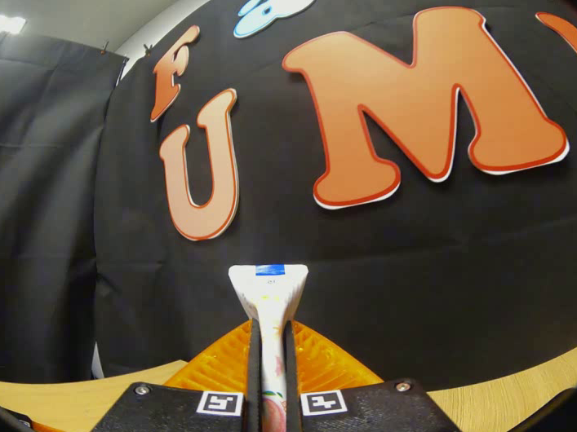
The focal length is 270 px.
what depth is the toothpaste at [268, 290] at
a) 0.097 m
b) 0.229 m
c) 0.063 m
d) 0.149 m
d)
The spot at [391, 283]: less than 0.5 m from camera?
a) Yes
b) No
a)
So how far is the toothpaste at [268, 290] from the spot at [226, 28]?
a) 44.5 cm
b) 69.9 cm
b)
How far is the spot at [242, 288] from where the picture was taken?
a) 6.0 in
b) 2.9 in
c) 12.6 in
a)
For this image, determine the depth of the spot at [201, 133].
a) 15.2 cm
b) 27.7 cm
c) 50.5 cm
c)
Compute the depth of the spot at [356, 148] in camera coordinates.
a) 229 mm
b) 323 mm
b)
